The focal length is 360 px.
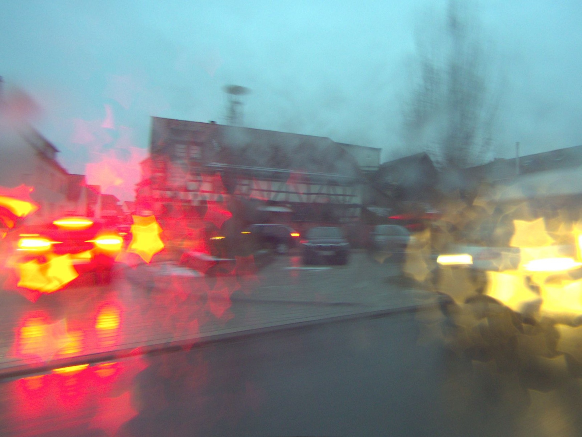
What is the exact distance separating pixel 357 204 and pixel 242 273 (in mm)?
25262

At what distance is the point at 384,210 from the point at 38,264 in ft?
75.9

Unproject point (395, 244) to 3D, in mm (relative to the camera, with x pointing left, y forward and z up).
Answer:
(-4195, 14145, -1001)

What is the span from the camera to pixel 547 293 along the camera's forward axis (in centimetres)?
461

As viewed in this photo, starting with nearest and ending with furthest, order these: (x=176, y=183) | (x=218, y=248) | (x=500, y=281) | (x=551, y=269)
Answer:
(x=551, y=269) → (x=500, y=281) → (x=218, y=248) → (x=176, y=183)

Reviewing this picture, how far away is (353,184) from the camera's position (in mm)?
33881

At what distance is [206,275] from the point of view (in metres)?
9.24

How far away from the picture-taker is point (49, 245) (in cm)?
790

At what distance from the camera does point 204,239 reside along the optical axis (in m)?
14.4

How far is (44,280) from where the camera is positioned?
7.79 m

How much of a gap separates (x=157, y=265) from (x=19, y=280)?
3811 millimetres

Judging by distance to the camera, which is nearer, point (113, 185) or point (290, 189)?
point (113, 185)

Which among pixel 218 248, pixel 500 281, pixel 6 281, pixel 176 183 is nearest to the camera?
pixel 500 281

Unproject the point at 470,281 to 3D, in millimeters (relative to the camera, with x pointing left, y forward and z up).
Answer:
(-2859, 5573, -965)

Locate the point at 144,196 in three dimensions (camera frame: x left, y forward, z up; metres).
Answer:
(10.14, 25.31, 1.47)

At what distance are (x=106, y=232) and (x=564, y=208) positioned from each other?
30.1ft

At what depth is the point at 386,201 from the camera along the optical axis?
31247mm

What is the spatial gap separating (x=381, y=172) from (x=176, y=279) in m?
35.4

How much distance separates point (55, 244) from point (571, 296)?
936cm

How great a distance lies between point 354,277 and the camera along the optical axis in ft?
30.4

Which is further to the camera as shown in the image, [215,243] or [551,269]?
[215,243]

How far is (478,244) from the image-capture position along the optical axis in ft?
18.8

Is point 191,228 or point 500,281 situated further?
point 191,228
